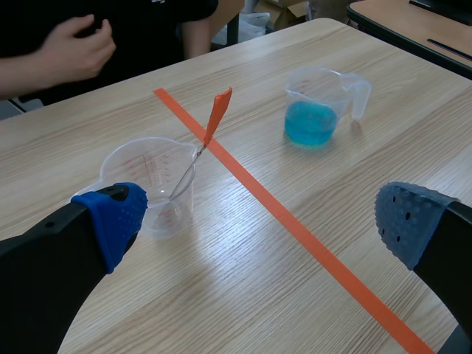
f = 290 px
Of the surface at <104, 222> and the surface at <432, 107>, the surface at <104, 222> is higher.
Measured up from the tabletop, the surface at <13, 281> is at 0.242 m.
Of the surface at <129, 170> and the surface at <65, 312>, the surface at <65, 312> is higher.
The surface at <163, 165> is 0.060 m above the tabletop.
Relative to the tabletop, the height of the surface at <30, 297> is 0.236 m.
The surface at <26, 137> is 0.000 m above the tabletop.
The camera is 0.304 m above the tabletop.
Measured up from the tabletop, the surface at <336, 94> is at 0.057 m.
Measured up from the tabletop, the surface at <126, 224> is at 0.218 m.
